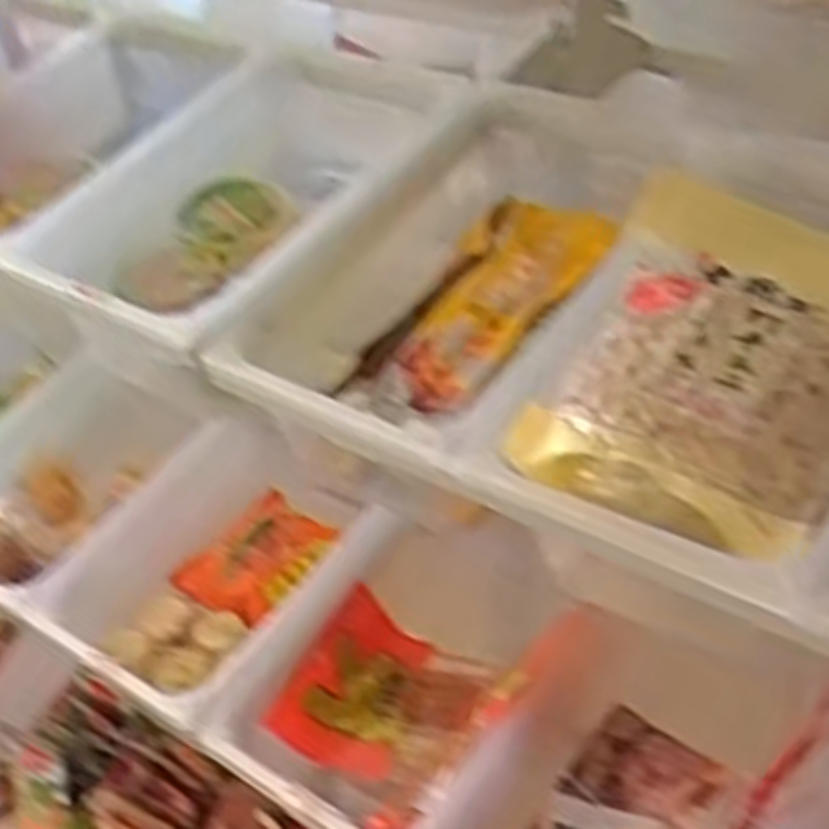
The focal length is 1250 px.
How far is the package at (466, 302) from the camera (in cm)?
83.6
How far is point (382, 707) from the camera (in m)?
1.000
